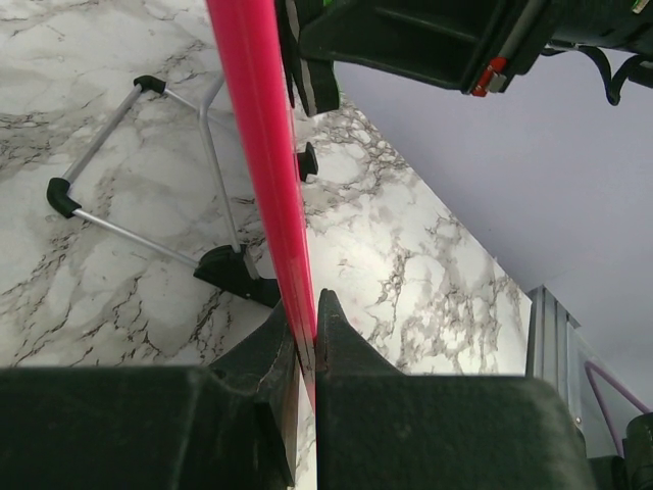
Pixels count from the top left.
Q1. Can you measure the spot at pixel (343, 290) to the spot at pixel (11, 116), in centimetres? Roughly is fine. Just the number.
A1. 27

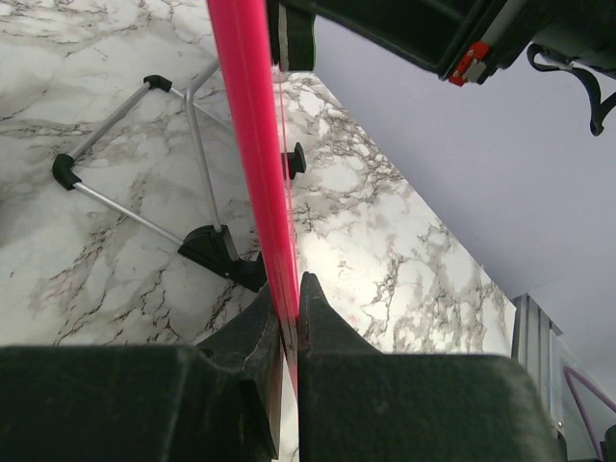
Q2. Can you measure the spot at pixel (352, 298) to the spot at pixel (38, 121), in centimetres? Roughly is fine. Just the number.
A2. 29

